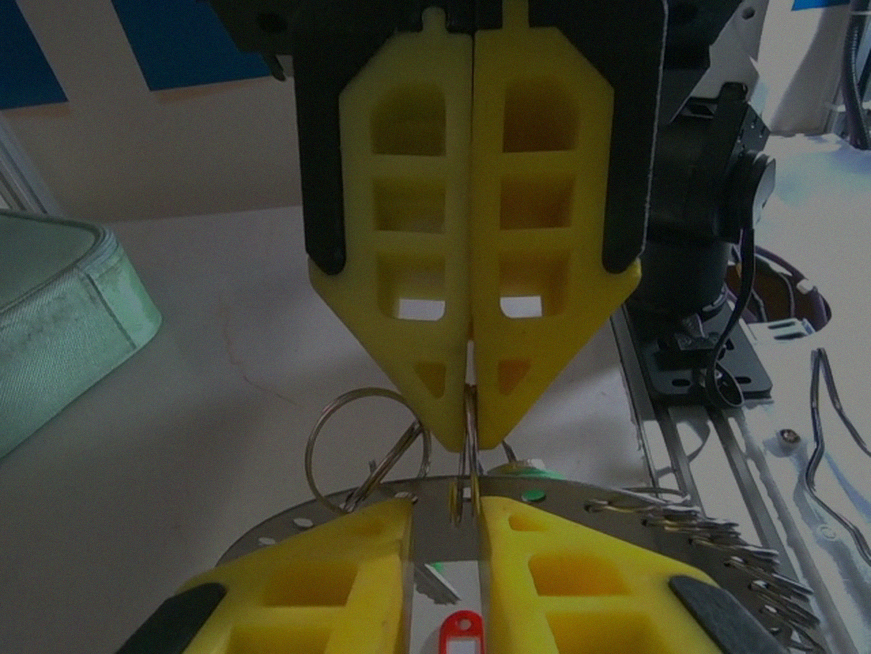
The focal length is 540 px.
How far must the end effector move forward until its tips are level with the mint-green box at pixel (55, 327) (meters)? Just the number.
0.265
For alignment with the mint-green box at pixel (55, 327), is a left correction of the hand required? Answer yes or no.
Yes.
